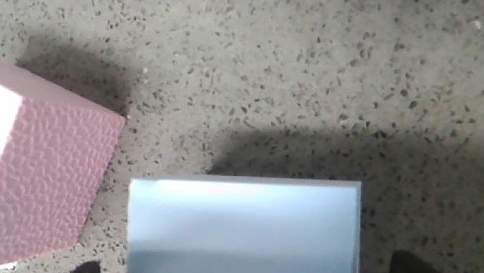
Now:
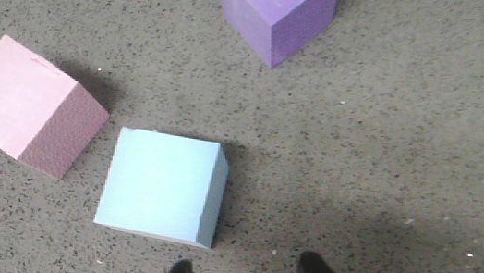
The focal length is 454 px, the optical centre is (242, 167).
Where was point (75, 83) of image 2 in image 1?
[20, 104]
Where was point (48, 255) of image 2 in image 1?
out of view
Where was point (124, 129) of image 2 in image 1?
[135, 184]
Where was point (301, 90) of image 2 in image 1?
out of view
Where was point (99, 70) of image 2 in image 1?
[90, 39]
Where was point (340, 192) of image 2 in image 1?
out of view
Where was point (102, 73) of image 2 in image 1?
[96, 43]
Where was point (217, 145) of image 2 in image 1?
[351, 193]
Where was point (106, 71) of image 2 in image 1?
[102, 38]
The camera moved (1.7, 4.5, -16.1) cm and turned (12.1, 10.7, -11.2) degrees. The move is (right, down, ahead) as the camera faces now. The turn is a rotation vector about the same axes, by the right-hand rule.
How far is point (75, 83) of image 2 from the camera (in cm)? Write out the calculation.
Match in image 1: (20, 104)
Lens distortion: small
With the camera's turn undone = (20, 104) rotated by (-12.1, -10.7, 11.2) degrees = (-82, 143)
Shift in x = -82 - 75 = -157 px
Pixels from centre = -82 - 242 = -324 px
Depth = (focal length · move right - pixels from centre · move ahead) / shift = (454 · 1.7 - (-324) · (-16.1)) / (-157) = (771.8 - 5216.4) / (-157) = -4444.6 / (-157) = 28.3 cm
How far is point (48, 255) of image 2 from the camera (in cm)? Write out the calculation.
Match in image 1: out of view, so can't triangulate
Depth by eye ≈ 31.8 cm
